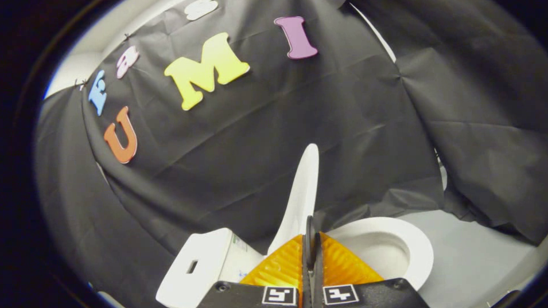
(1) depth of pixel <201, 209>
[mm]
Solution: Approximately 1032 millimetres
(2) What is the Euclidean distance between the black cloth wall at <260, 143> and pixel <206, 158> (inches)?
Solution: Approximately 12.1 inches
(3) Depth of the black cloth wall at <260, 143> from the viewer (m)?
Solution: Approximately 0.922 metres
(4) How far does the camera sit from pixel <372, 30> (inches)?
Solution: Approximately 23.9 inches
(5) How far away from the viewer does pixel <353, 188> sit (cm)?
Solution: Approximately 100.4 centimetres
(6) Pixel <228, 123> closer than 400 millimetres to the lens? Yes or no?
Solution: No
